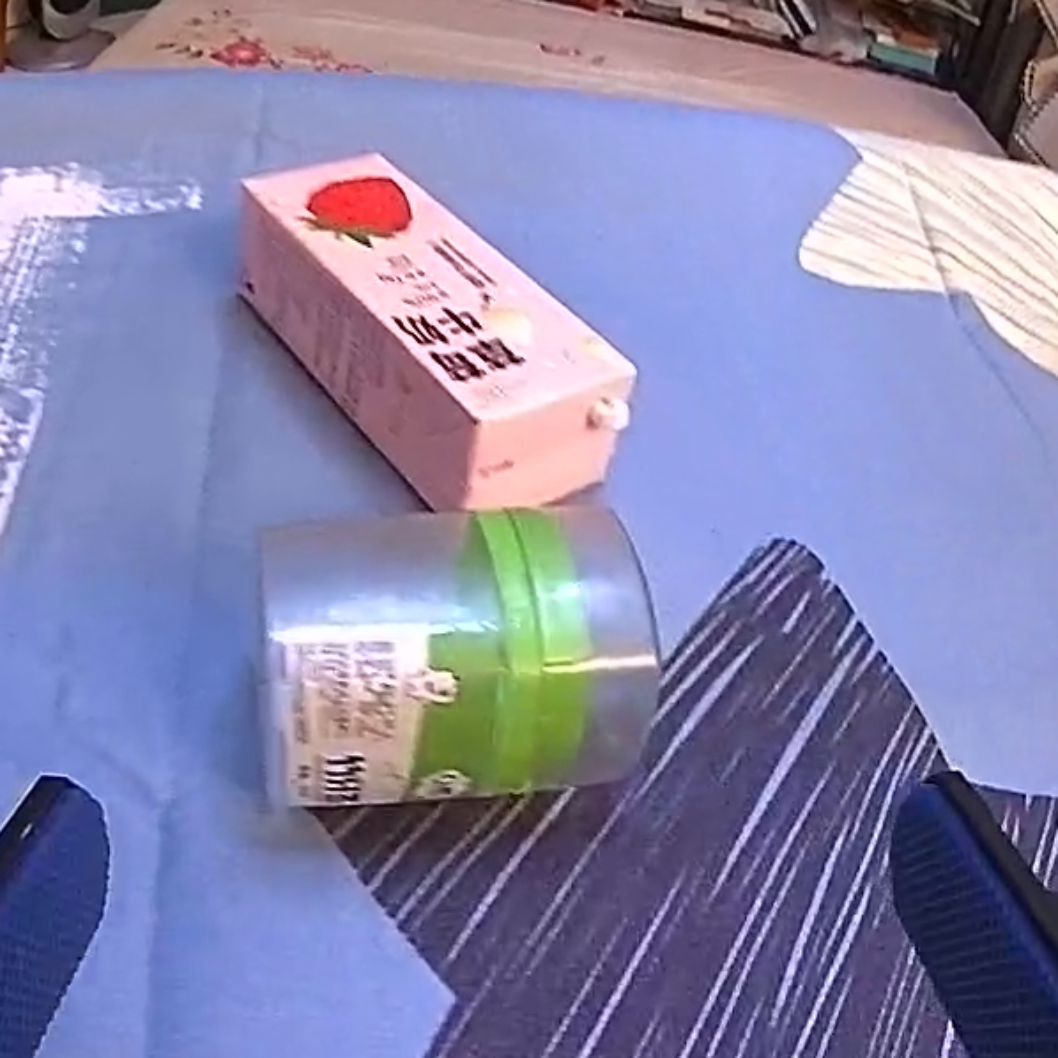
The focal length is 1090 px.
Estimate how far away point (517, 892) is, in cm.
19.2
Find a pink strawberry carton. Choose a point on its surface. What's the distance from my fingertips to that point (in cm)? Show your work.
Where the fingertips would meet: pixel (484, 793), depth: about 13.1 cm
Pink strawberry carton: pixel (471, 377), depth: about 24.1 cm
Ahead = object depth - fingertip depth = 24.1 - 13.1 = 11.0 cm
Right of the fingertips: about -0.3 cm
Down from the fingertips: about -6.4 cm
Distance = sqrt(ahead^2 + right^2 + down^2) = sqrt(11.0^2 + (-0.3)^2 + (-6.4)^2) = 12.7 cm
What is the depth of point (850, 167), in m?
0.41
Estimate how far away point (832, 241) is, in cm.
38.8
